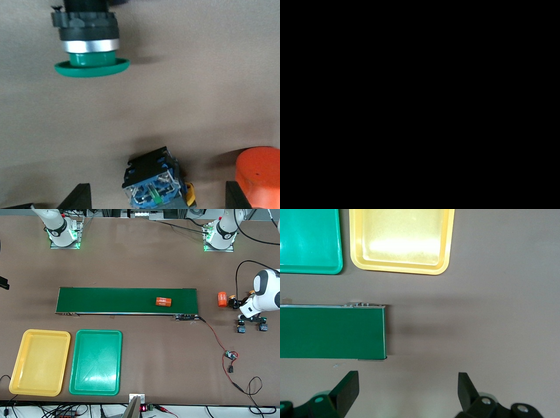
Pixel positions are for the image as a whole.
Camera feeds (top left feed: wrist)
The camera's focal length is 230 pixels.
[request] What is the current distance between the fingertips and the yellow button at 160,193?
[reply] The fingertips are 1.1 cm from the yellow button at 160,193.
